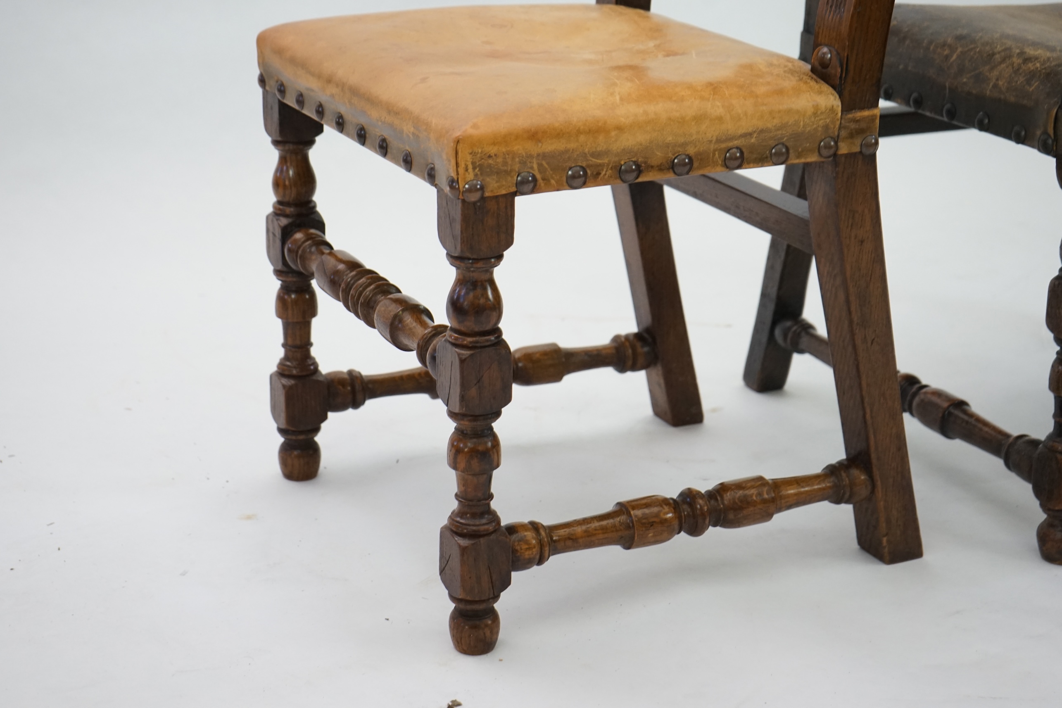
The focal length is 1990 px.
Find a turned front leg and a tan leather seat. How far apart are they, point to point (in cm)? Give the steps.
Turned front leg: pixel (476, 417), depth ≈ 165.0 cm
Tan leather seat: pixel (547, 93), depth ≈ 161.3 cm
Gap across the image ≈ 27.0 cm
Depth gap = 165.0 − 161.3 = 3.7 cm
Straight-line distance = √(gap across the image² + depth gap²) = √(27.0² + 3.7²) = 27.3 cm
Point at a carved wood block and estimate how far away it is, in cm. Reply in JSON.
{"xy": [475, 377], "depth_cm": 162.6}
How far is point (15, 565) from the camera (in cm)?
184.3
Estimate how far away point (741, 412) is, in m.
2.237
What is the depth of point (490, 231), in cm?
159.4
